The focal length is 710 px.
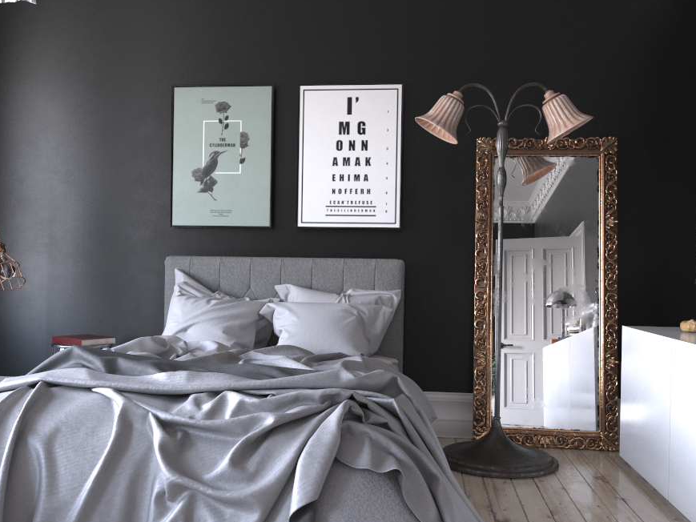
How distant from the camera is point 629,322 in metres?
5.08

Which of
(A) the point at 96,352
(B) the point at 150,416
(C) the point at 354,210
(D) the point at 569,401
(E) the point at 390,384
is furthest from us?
(C) the point at 354,210

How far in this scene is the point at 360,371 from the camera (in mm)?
3784

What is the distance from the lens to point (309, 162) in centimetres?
530

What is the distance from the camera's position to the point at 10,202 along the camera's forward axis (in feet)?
18.4

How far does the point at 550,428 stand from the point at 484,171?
1874 millimetres

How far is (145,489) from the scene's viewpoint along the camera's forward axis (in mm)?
2574

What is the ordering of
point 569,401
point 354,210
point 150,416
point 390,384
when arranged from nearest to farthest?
point 150,416, point 390,384, point 569,401, point 354,210

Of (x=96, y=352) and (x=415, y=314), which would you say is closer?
(x=96, y=352)

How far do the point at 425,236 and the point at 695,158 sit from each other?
1970mm

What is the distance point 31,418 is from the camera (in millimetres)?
2771

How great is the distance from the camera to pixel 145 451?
8.64 ft

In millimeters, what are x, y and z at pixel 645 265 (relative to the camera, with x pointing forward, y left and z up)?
(5078, -2123, -32)

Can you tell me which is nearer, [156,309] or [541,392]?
[541,392]

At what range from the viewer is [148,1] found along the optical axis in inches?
217

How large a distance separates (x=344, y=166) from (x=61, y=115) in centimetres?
228

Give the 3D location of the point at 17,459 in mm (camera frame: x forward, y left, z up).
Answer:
(2628, 1237, -744)

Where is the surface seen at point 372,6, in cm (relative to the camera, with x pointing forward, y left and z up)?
(532, -18, 189)

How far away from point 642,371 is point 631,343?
27 centimetres

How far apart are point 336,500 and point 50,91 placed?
175 inches

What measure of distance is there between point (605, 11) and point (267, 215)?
2852 millimetres

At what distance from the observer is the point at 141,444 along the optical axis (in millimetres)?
2651

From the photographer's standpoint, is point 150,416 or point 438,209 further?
point 438,209
